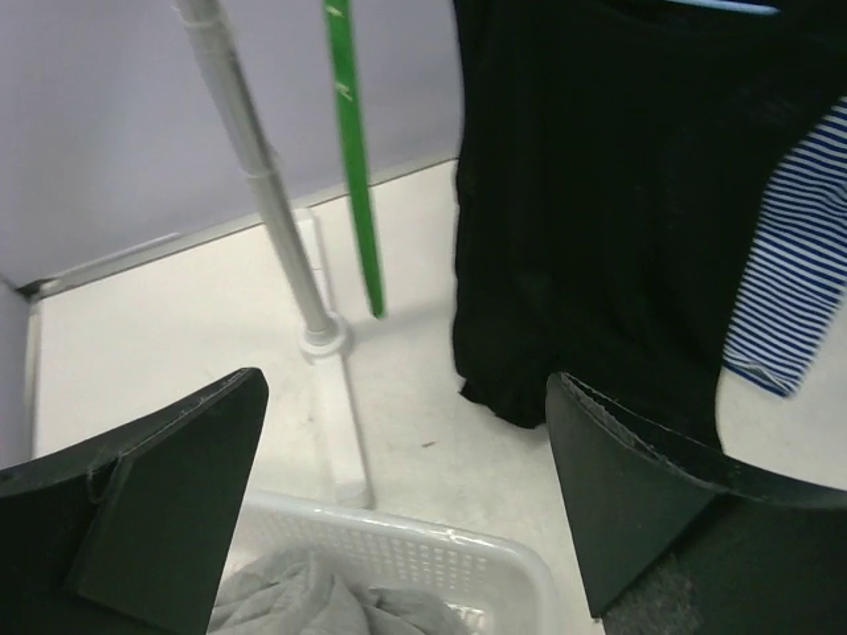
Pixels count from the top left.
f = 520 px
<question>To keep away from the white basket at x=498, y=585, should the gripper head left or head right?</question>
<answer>left</answer>
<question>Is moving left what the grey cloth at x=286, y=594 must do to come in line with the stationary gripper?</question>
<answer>No</answer>
